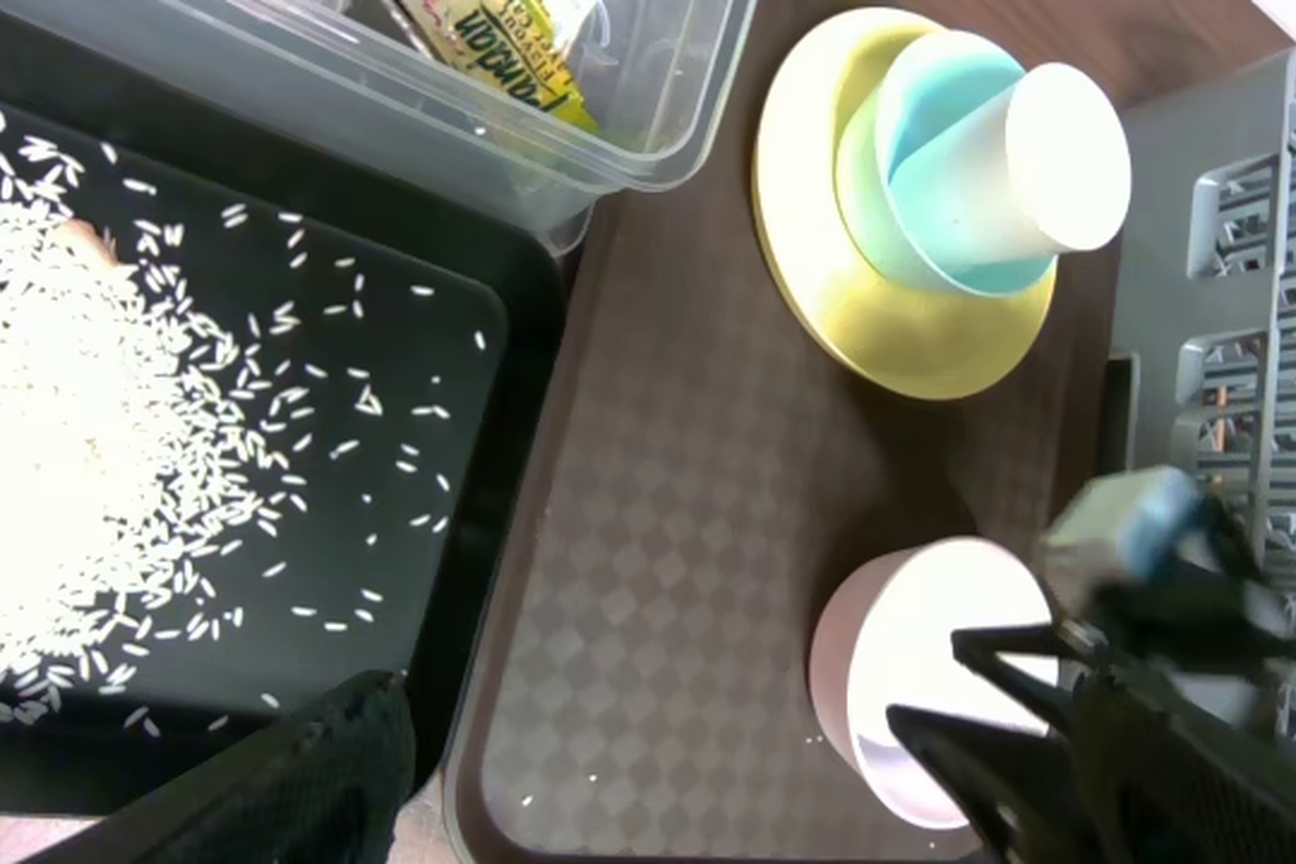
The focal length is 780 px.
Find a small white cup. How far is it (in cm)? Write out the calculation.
Pixel: (1011, 190)
Opposite edges: (928, 253), (1120, 121)
Size in pixels = sqrt((1120 - 928)^2 + (253 - 121)^2) = 233 px
True size: about 9.5 cm
Distance from the camera = focal length * true size / size in pixels = 780 * 9.5 / 233 = 31.8 cm
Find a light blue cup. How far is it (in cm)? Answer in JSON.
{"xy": [954, 70], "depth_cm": 35.6}
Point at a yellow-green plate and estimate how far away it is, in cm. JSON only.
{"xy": [932, 344], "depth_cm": 38.5}
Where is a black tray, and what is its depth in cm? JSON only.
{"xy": [68, 766], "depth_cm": 21.5}
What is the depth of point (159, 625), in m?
0.231
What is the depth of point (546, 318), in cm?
27.7
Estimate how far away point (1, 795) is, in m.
0.204
